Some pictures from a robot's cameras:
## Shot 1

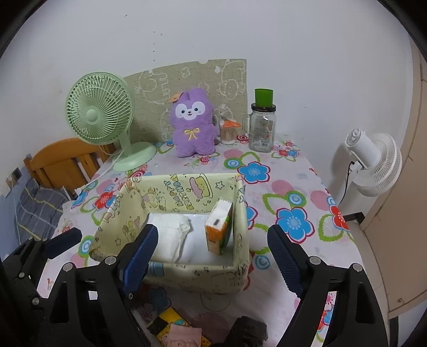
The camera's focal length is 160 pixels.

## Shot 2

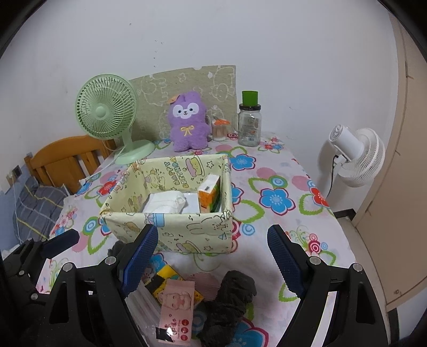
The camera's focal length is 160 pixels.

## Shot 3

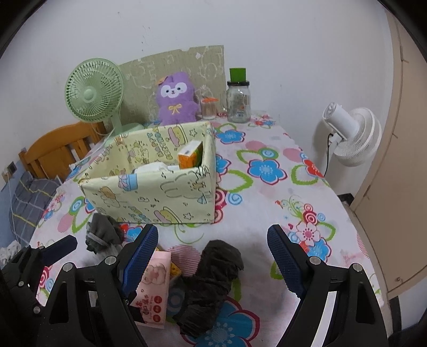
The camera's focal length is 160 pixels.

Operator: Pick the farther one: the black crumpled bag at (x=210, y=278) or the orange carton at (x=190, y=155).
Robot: the orange carton
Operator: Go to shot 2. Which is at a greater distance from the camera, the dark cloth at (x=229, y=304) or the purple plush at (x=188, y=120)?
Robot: the purple plush
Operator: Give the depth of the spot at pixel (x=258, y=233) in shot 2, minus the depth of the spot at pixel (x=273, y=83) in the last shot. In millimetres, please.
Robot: -266 mm
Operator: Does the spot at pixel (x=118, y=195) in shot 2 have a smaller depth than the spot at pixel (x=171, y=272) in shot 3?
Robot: no
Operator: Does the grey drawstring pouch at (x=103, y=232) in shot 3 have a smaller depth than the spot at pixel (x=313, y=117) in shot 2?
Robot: yes
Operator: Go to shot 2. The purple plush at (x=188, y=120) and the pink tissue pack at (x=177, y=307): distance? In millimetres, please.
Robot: approximately 504 mm
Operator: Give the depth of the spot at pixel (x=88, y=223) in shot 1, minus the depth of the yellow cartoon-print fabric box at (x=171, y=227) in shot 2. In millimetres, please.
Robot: 111 mm
